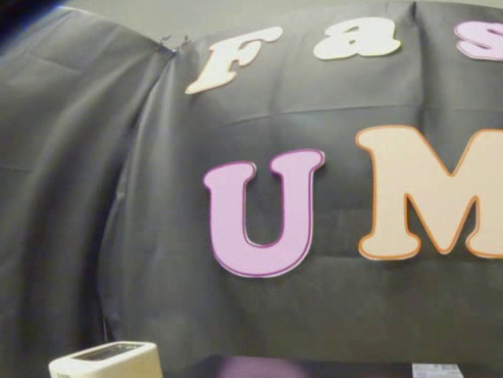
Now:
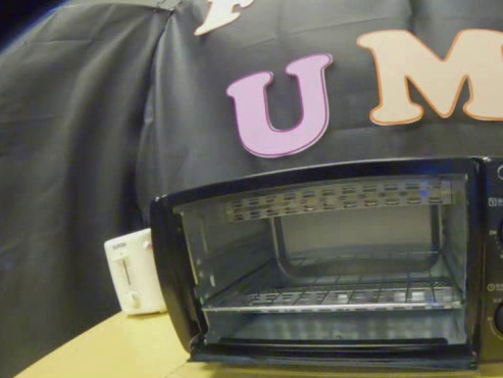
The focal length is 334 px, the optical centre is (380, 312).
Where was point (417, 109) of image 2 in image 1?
[414, 242]
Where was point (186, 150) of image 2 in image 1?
[154, 244]
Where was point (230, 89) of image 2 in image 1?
[207, 177]
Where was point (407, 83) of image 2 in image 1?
[406, 204]
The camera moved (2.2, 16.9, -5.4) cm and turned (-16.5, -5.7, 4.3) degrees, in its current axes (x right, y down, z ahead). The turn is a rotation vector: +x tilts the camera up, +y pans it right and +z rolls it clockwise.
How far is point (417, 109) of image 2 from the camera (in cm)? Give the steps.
In image 1: (414, 242)
Lens distortion: too large to triangulate
Estimated depth ~ 58.0 cm
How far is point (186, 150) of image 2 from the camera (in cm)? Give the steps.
In image 1: (154, 244)
Lens distortion: too large to triangulate
Estimated depth ~ 69.5 cm
